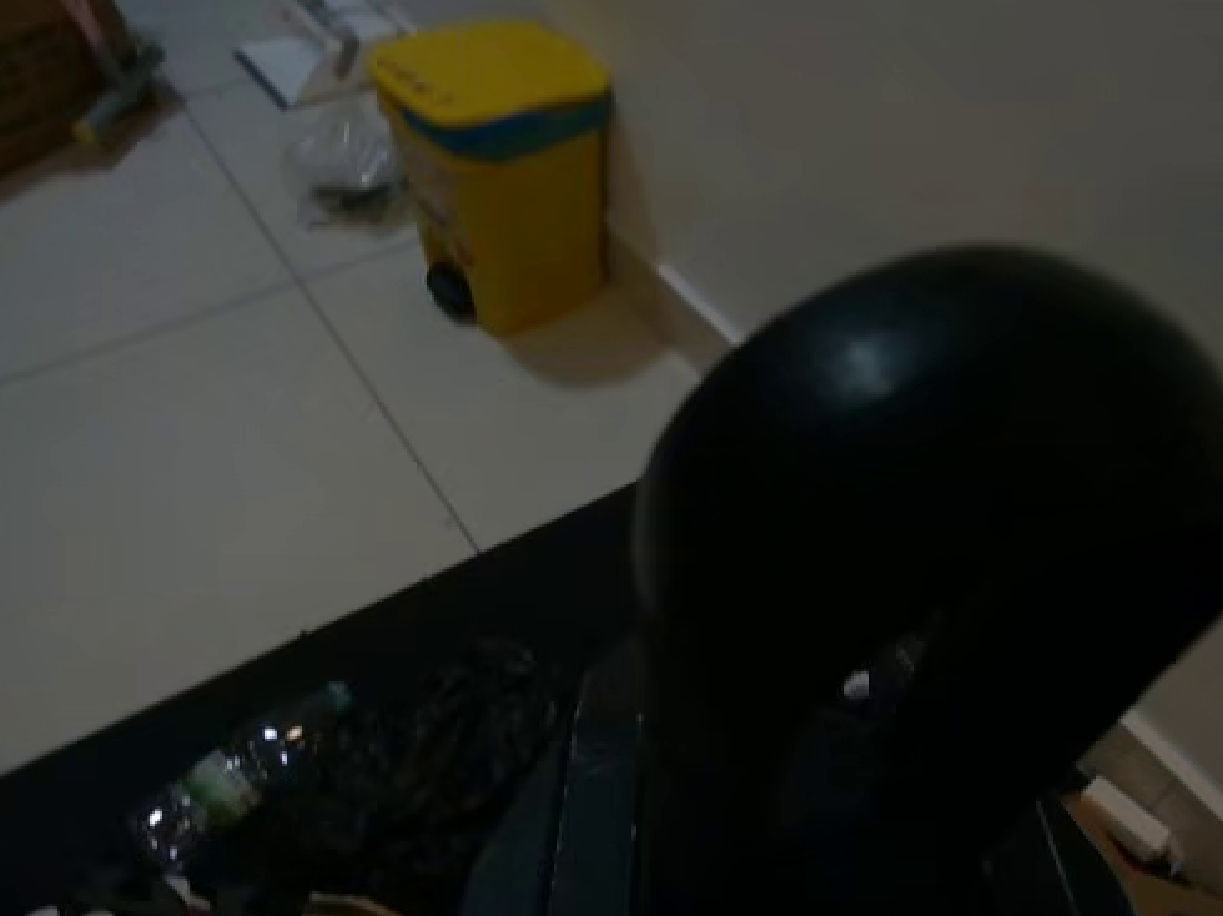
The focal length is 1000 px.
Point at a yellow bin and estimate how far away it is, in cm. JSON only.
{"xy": [490, 168], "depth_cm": 105.1}
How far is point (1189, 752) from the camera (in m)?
0.77
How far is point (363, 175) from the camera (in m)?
1.32
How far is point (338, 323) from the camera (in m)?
1.24
